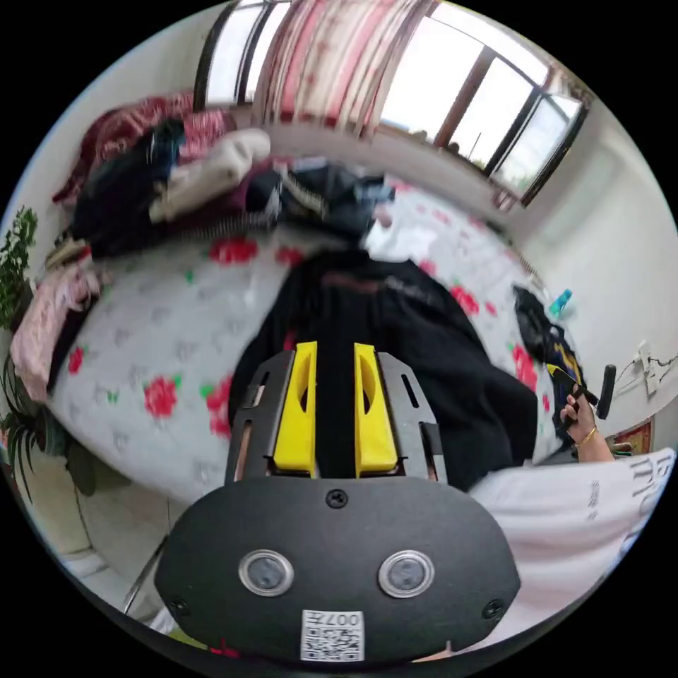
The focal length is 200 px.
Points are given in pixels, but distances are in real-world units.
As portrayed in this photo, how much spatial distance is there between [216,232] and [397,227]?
599mm

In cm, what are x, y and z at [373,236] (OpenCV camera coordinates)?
(9.8, -33.7, 56.1)

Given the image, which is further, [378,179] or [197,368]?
[378,179]

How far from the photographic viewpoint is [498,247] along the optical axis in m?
1.02

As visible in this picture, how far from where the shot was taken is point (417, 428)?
0.07 meters

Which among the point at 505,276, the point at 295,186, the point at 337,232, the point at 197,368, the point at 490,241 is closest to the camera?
the point at 197,368

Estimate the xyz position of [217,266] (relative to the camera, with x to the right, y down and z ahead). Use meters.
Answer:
(-0.272, -0.171, 0.362)

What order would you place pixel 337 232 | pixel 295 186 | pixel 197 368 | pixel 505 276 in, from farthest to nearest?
pixel 505 276 > pixel 337 232 > pixel 295 186 > pixel 197 368

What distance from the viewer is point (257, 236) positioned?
43.6 centimetres

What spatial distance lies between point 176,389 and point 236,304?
0.18 m

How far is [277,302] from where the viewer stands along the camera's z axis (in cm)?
34.5

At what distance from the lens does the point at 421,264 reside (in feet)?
1.81

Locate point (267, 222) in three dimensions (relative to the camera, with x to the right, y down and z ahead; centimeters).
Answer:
(-18.7, -30.6, 41.9)

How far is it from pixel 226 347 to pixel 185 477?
0.687ft

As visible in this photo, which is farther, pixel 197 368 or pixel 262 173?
pixel 262 173

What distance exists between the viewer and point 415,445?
0.216 feet

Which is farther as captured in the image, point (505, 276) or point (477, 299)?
point (505, 276)

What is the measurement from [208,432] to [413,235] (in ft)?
2.67

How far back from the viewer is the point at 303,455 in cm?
6.2

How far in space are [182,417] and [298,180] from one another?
0.50 meters

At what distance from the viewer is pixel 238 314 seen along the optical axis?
32.1 cm

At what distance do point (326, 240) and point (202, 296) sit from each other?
338mm

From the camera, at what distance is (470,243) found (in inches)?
32.23
